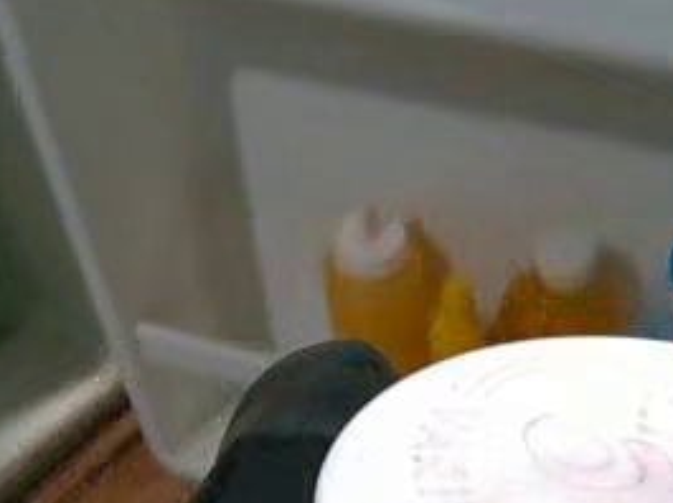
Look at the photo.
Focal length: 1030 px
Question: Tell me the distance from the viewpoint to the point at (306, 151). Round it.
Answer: 0.53 m

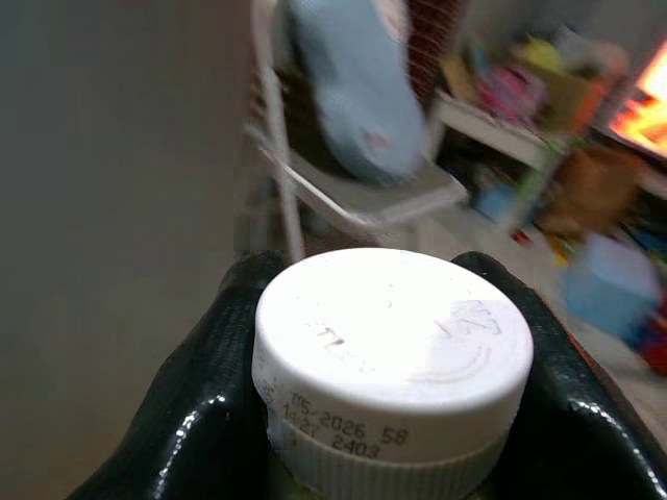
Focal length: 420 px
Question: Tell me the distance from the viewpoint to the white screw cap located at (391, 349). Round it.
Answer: 0.06 m

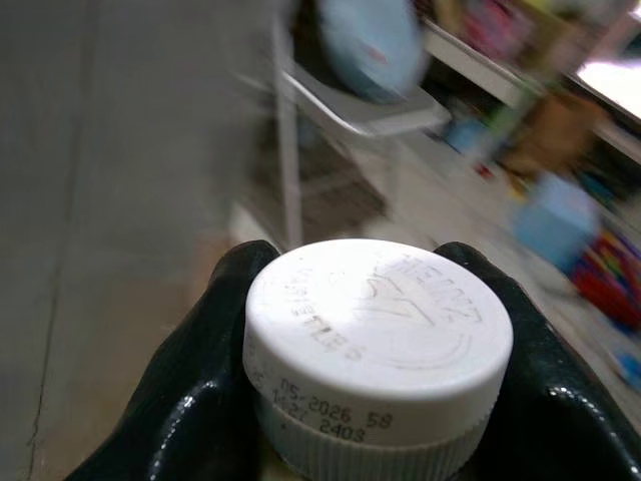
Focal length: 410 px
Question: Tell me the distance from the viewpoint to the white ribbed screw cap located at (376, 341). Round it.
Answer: 0.06 m

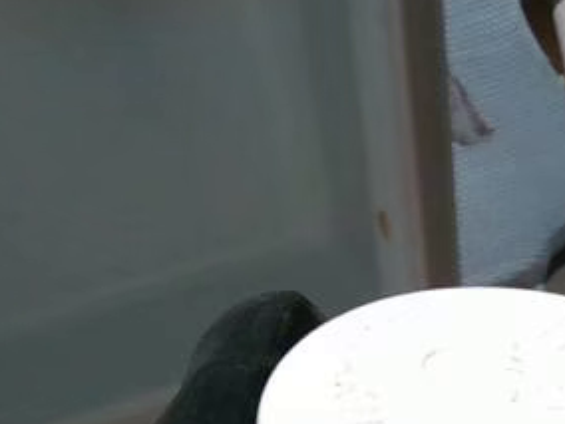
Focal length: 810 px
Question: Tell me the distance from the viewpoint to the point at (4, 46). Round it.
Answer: 0.30 m

